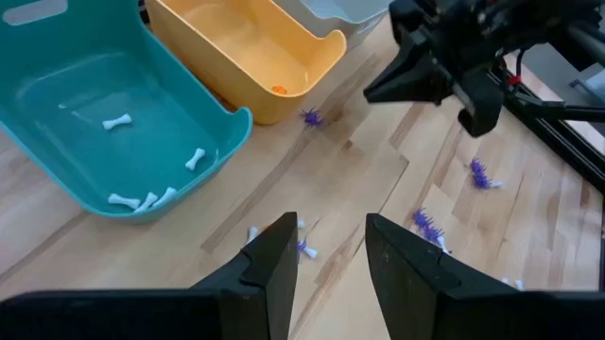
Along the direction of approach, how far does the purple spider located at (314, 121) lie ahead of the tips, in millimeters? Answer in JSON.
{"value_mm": 296}
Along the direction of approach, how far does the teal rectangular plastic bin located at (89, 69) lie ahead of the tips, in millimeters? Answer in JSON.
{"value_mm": 227}
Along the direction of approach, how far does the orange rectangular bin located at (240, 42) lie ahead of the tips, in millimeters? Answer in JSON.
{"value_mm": 330}
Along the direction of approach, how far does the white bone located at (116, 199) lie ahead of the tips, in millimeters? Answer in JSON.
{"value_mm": 146}
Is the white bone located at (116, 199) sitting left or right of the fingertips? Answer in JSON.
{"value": "left"}
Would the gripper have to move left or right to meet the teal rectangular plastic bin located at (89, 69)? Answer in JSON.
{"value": "left"}
